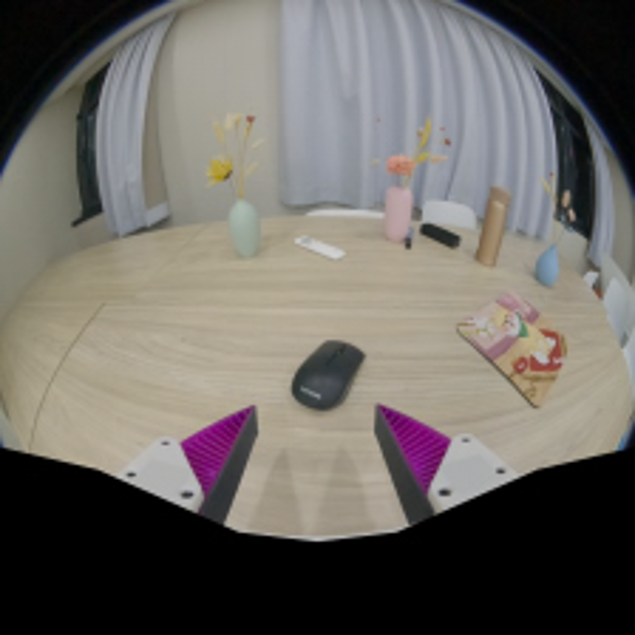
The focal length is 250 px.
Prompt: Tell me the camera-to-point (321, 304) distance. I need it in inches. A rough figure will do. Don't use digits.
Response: sixteen inches

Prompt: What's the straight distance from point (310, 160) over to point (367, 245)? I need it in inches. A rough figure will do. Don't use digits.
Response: twenty-six inches

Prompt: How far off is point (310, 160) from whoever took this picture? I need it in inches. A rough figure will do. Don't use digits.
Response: thirty-eight inches

